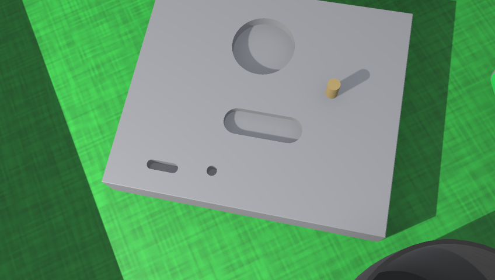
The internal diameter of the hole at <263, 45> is 0.044 metres.
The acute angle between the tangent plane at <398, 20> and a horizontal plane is 0°.
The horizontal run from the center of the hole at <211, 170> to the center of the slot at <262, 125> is 0.045 metres.
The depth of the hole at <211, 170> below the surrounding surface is 0.009 metres.
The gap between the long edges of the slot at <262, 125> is 0.018 metres.
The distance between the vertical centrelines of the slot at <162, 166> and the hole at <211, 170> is 0.033 metres.
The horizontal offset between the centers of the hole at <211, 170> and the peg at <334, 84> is 0.096 metres.
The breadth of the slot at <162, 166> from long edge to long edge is 0.006 metres.
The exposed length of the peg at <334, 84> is 0.015 metres.
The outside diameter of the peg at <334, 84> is 0.008 metres.
